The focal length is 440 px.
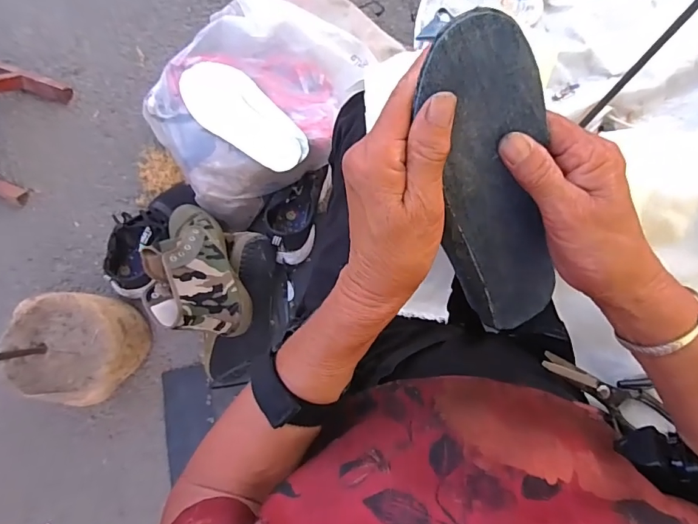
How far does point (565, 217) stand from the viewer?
251mm

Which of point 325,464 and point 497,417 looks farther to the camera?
point 497,417

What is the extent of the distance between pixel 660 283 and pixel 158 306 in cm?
68.4

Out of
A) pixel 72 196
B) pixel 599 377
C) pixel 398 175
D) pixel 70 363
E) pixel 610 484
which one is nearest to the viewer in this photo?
pixel 398 175

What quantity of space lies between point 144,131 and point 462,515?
38.34 inches

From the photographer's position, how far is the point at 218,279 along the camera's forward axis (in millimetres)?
741

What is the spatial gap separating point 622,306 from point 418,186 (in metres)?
0.148

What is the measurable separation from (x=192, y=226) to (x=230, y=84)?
260mm

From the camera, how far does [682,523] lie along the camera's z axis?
0.804 ft

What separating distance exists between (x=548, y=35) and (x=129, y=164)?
908mm

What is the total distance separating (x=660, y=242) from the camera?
38.4cm

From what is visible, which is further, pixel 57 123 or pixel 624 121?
pixel 57 123

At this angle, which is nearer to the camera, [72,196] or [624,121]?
[624,121]

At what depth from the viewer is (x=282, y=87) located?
808 millimetres

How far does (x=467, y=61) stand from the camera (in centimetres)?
22.3

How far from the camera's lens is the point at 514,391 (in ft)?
1.107

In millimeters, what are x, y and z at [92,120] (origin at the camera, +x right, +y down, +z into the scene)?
(-557, -310, 988)

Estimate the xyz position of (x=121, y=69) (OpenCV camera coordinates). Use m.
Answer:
(-0.505, -0.429, 1.007)

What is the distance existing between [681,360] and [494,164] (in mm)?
165

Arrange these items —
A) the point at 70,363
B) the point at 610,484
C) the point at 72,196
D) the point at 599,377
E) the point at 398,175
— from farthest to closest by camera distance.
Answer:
the point at 72,196, the point at 70,363, the point at 599,377, the point at 610,484, the point at 398,175

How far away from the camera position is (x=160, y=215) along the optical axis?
2.851ft

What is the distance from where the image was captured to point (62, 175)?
98.4 cm

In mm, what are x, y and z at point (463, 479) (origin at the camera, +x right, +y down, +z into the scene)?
(65, 123, 249)
